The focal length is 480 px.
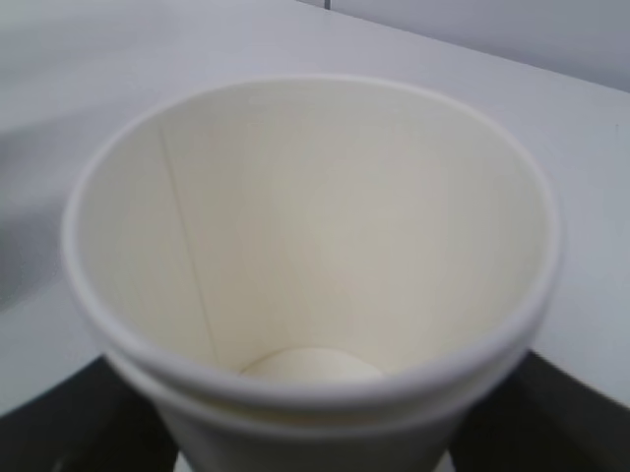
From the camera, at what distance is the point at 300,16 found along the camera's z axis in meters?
0.450

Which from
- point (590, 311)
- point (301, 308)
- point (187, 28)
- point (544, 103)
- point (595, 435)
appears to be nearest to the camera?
point (595, 435)

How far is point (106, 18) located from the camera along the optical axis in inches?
18.00

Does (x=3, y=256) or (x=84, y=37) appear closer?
(x=3, y=256)

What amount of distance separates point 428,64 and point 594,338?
0.243 metres

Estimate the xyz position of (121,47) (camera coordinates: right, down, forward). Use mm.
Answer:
(-156, -136, 389)

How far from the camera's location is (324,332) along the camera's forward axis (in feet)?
0.476

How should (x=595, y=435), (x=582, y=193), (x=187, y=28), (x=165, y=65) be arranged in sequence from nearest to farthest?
(x=595, y=435) < (x=582, y=193) < (x=165, y=65) < (x=187, y=28)

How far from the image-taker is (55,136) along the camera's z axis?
0.887 ft

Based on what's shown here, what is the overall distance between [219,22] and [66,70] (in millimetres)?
147

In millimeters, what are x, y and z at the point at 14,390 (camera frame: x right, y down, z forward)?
(-90, 51, 144)

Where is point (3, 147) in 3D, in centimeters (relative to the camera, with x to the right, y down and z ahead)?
(-16.9, -3.8, 26.2)

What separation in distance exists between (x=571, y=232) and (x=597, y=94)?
15.0 centimetres

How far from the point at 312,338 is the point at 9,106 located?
268 millimetres

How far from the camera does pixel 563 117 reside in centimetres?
27.8

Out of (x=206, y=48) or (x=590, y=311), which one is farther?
(x=206, y=48)

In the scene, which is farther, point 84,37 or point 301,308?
point 84,37

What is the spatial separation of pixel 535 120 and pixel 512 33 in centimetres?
11.0

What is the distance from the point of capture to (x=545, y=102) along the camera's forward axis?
0.294m

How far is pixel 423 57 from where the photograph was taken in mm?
359

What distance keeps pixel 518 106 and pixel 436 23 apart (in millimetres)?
136

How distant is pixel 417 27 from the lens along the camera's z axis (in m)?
0.403

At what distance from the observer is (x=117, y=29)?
42.8 cm
